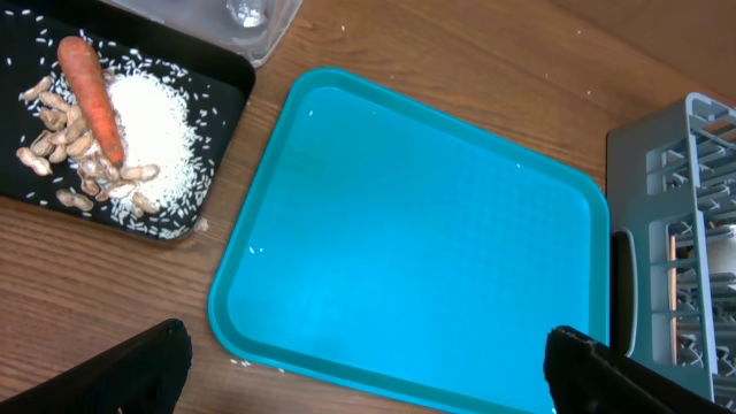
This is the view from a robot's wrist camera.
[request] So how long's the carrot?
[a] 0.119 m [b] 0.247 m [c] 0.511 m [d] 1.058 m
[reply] [a]
